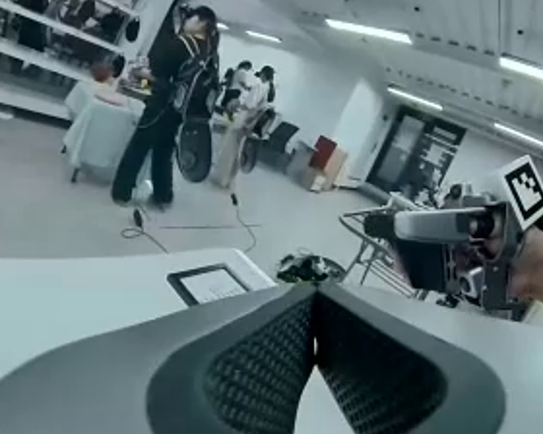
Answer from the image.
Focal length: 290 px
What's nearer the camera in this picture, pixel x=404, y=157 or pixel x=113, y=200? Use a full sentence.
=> Comparing pixel x=404, y=157 and pixel x=113, y=200, the smaller distance from the camera belongs to pixel x=113, y=200.
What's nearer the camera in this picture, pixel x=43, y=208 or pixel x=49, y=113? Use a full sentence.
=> Comparing pixel x=43, y=208 and pixel x=49, y=113, the smaller distance from the camera belongs to pixel x=43, y=208.
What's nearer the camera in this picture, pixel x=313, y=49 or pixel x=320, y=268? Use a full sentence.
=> Comparing pixel x=313, y=49 and pixel x=320, y=268, the smaller distance from the camera belongs to pixel x=320, y=268.
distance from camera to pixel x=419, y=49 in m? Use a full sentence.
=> Pixel x=419, y=49 has a depth from the camera of 3.10 m.
